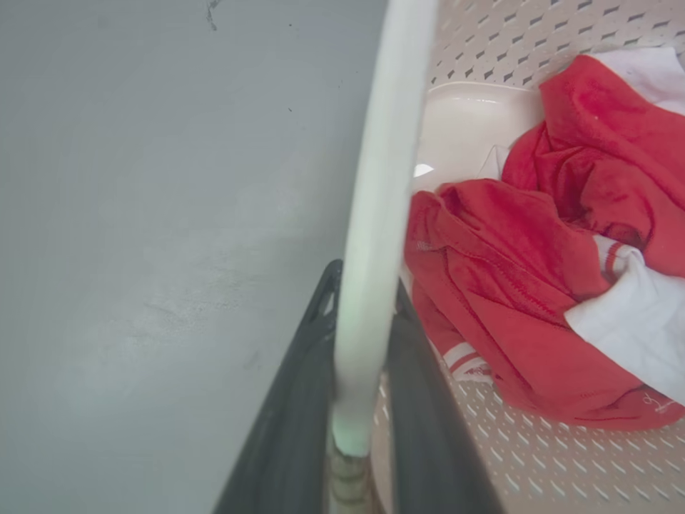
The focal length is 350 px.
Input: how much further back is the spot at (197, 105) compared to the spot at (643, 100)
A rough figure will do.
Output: About 8 cm.
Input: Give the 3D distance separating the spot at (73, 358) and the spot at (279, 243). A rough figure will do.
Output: About 20 cm.
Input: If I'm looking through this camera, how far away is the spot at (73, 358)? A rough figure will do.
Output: About 30 cm.
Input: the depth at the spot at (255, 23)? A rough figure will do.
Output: About 26 cm.
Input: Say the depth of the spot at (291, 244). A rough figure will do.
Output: About 28 cm.
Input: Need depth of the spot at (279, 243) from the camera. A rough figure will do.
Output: About 28 cm.
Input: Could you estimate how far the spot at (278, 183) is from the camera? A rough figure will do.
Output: About 28 cm.
